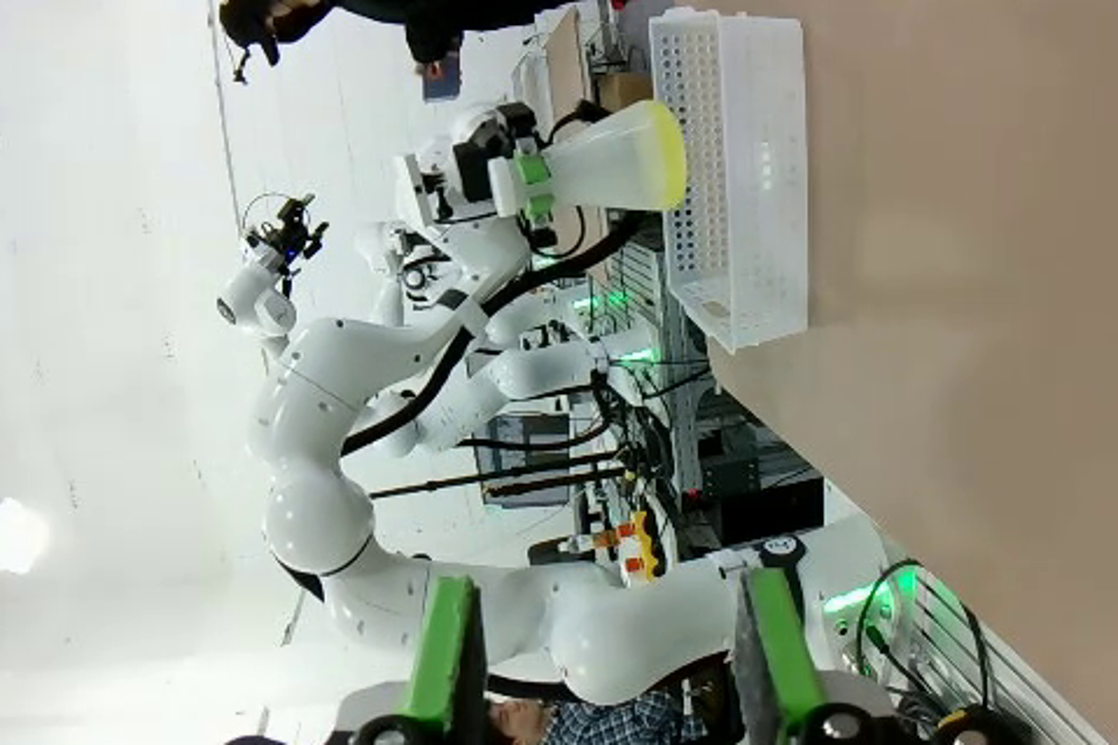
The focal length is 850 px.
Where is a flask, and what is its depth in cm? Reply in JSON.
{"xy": [608, 166], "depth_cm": 74.1}
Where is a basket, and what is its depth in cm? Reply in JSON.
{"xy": [748, 176], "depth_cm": 66.7}
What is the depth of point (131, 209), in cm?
408.2
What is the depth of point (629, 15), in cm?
395.6
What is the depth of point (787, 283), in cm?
70.5
